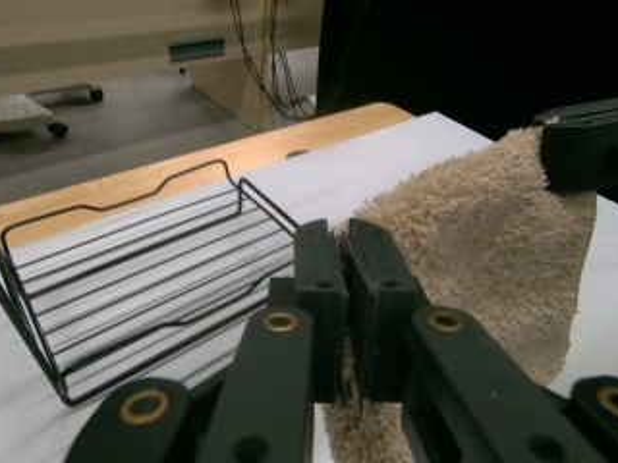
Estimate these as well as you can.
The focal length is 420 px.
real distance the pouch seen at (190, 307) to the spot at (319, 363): can't see any pouch
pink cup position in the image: not found
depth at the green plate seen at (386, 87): can't see any green plate
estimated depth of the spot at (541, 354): 16.7 cm
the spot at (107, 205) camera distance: 43.6 cm
